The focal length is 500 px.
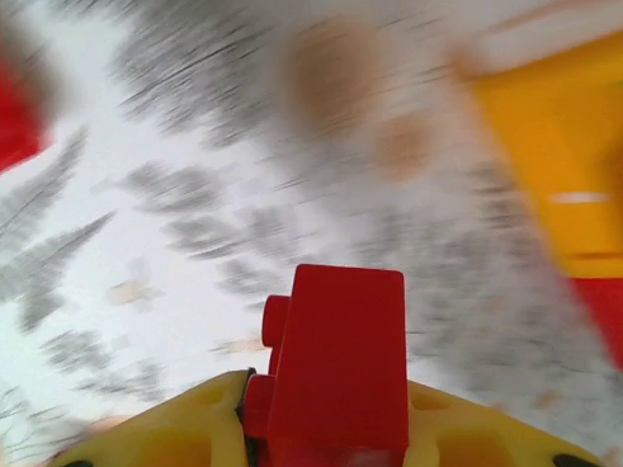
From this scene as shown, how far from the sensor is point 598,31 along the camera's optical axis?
134 mm

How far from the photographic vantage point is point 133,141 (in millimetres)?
150

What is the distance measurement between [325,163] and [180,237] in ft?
0.192

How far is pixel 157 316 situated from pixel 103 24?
10.1 centimetres

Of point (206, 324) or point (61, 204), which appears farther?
point (206, 324)

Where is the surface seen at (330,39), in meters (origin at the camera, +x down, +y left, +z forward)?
(-0.064, -0.006, 0.161)

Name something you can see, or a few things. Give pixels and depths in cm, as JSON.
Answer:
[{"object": "red lego", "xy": [333, 381], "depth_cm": 7.1}]

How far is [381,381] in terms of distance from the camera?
71mm

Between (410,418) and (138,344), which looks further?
(138,344)

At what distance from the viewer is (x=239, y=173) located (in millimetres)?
170

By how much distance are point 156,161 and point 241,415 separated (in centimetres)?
10.3

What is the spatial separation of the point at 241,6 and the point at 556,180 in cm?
12.8

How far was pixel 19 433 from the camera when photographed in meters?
0.181

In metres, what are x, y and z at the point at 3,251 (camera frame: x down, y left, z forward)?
(0.006, 0.094, 0.149)

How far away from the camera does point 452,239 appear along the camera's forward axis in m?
0.230

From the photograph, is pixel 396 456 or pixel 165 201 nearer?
pixel 396 456

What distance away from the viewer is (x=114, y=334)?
17.9 centimetres

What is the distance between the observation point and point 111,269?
0.167m
